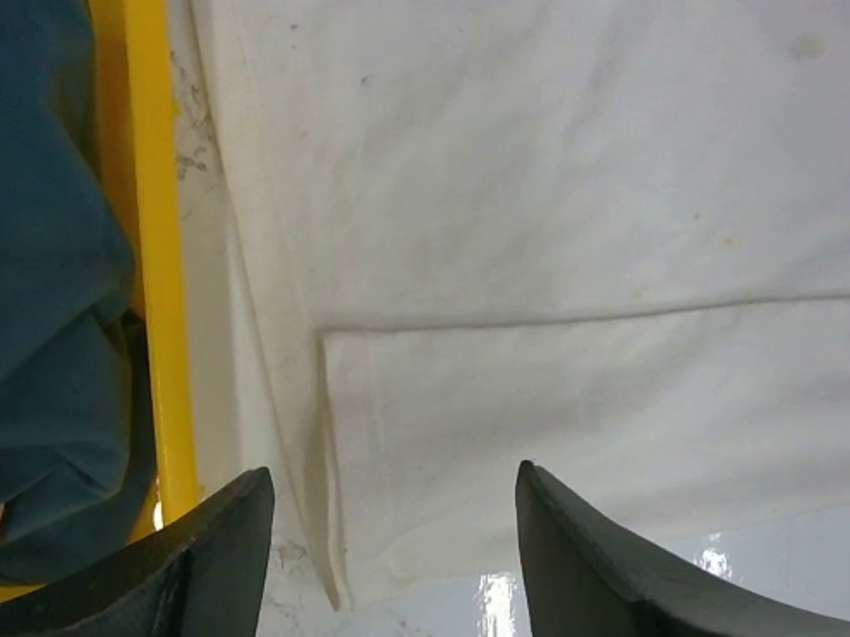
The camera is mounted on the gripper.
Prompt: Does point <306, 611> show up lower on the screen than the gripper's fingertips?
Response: Yes.

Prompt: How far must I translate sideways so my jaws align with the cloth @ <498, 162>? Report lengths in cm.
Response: From here, 4.5 cm to the right.

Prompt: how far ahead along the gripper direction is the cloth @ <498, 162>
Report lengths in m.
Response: The cloth @ <498, 162> is 0.183 m ahead.

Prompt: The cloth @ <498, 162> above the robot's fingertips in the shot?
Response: Yes.

